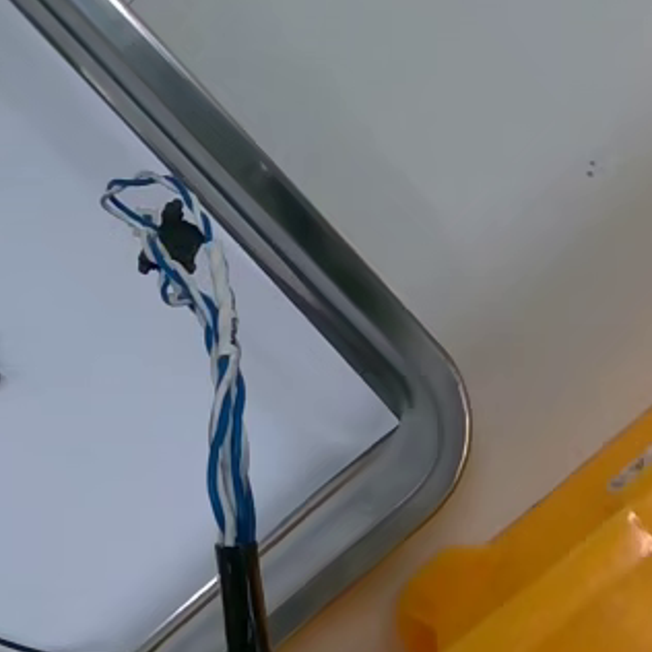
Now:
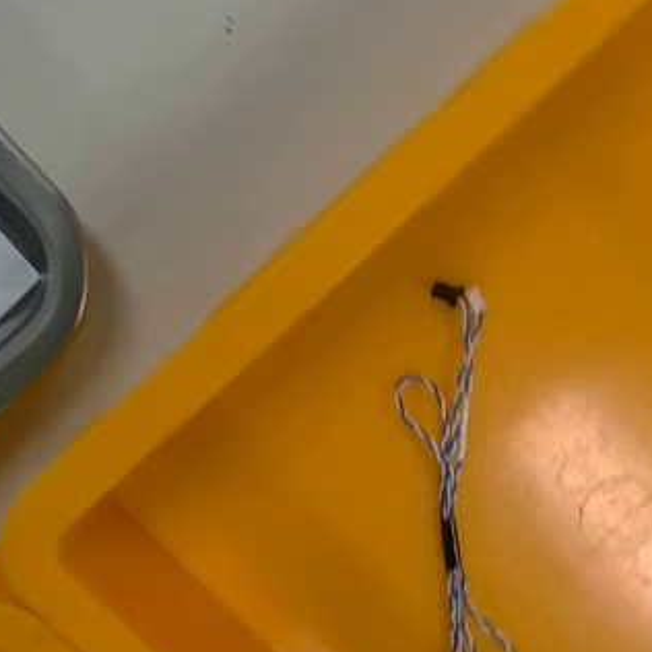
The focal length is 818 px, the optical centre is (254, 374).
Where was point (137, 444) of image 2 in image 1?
[549, 619]
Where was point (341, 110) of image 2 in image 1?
out of view
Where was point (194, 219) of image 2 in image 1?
[546, 360]
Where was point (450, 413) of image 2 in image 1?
out of view
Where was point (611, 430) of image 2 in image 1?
out of view
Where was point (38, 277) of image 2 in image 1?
[394, 421]
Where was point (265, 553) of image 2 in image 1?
out of view
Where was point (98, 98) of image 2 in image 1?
[457, 244]
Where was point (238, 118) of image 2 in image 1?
[596, 260]
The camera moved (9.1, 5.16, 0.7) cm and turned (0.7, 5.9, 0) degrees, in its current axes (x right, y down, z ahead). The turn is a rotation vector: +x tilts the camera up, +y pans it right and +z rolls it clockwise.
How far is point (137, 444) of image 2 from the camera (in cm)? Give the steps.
Match in image 1: (549, 619)
Lens distortion: small
With the camera's turn undone = (549, 619) rotated by (-0.7, -5.9, 0) degrees = (458, 622)
Disparity in x = 458 - 137 = 321 px
Pixels from centre = 458 - 254 = 204 px
Depth = (focal length * move right - pixels from centre * move ahead) / disparity = (818 * 9.1 - 204 * 0.7) / 321 = (7443.8 - 142.8) / 321 = 7301 / 321 = 22.7 cm
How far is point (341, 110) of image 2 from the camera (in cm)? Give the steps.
Match in image 1: out of view, so can't triangulate
Depth ~ 27.8 cm
